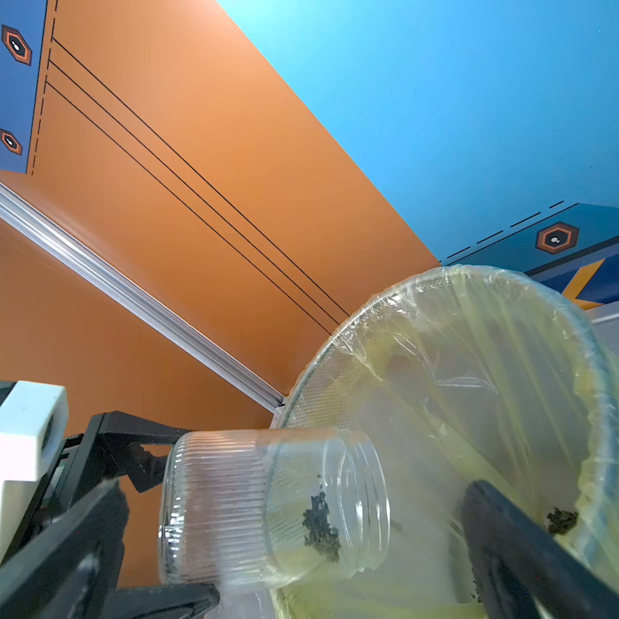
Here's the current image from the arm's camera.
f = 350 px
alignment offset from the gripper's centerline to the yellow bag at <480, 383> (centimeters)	16.9 right, then 11.5 down
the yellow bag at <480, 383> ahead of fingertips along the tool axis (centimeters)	19.1
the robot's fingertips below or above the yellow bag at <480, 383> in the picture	below
